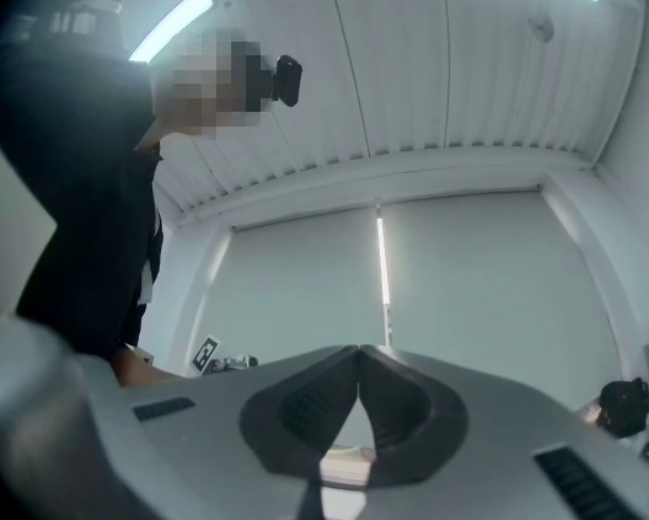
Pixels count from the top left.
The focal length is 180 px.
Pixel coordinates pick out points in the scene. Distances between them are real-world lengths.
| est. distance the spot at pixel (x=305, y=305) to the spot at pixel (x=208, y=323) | 3.1 feet |
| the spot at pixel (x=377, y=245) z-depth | 5.0 feet |
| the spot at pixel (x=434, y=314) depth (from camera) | 3.6 feet |
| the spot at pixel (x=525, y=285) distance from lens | 3.1 feet |
